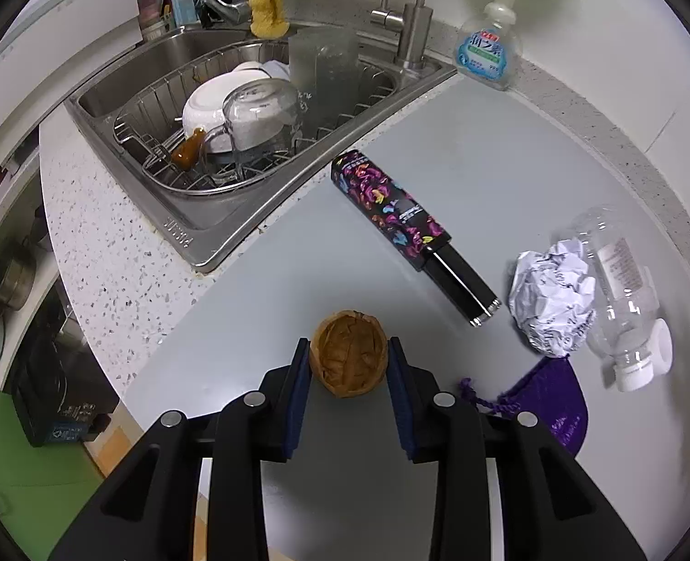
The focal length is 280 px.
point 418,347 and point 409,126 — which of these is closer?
point 418,347

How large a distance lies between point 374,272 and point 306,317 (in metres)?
0.044

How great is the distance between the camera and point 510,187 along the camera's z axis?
0.192 meters

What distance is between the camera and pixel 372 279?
152 millimetres

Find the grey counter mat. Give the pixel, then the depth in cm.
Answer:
[347, 265], 15.4 cm

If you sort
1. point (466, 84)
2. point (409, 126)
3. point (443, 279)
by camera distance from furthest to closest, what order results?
point (466, 84) > point (409, 126) > point (443, 279)

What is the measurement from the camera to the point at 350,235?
0.532 ft

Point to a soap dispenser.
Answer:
[488,50]

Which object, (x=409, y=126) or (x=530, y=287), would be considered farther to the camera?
(x=409, y=126)

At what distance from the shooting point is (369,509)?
102 mm

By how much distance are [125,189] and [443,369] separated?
26.5 cm

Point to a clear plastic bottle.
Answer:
(620, 274)

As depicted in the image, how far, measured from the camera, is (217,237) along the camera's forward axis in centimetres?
15.1

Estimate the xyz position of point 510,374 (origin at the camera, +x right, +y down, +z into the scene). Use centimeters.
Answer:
(9.4, 5.4, 13.3)

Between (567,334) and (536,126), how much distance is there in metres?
0.287

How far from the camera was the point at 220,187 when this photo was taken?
17.7 centimetres

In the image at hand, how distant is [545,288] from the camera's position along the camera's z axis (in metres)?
0.114

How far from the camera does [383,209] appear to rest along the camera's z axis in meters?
0.148

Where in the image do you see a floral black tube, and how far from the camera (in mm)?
[392,210], 146 mm

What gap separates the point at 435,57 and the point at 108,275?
465mm

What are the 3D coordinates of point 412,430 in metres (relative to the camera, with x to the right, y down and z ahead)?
(0.019, 0.043, 0.070)
